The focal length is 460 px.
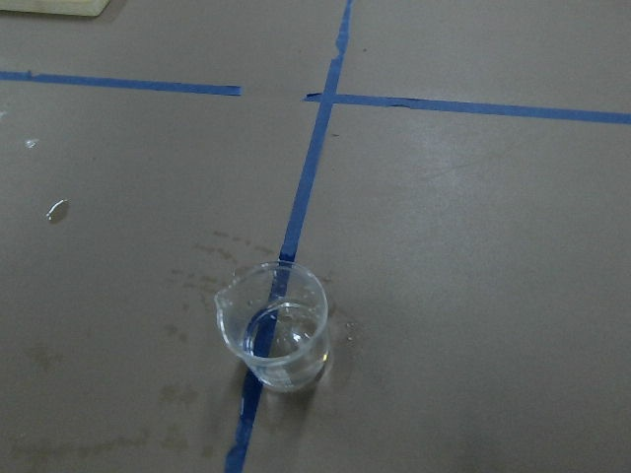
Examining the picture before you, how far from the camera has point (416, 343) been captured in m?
0.251

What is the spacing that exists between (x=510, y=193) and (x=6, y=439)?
0.326 metres

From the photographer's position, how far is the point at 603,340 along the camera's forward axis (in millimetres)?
245

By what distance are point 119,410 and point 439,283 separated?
0.627 feet

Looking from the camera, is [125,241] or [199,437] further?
[125,241]

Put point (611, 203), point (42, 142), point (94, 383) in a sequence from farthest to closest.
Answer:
point (42, 142) → point (611, 203) → point (94, 383)

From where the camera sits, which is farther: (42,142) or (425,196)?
(42,142)

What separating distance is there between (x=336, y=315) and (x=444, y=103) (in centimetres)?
18.5

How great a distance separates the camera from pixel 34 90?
38.6cm

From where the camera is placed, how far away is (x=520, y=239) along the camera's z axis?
0.915ft

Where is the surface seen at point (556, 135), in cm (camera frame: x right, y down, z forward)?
(16.7, -7.0, 31.8)

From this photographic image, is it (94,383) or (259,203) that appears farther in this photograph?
(259,203)

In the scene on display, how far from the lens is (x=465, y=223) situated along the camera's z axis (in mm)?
288

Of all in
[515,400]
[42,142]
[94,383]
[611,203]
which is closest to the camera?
[515,400]

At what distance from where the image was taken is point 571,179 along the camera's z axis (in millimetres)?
298

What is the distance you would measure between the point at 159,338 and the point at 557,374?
219 millimetres

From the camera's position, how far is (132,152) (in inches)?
13.42

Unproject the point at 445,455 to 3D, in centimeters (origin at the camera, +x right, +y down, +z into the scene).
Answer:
(6.3, 10.8, 22.2)

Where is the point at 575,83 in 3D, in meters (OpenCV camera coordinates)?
(0.195, -0.114, 0.343)

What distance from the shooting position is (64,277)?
0.290 meters

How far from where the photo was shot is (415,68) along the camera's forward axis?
36.4cm

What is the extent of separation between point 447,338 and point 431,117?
167 mm

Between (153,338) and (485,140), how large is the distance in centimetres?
25.5
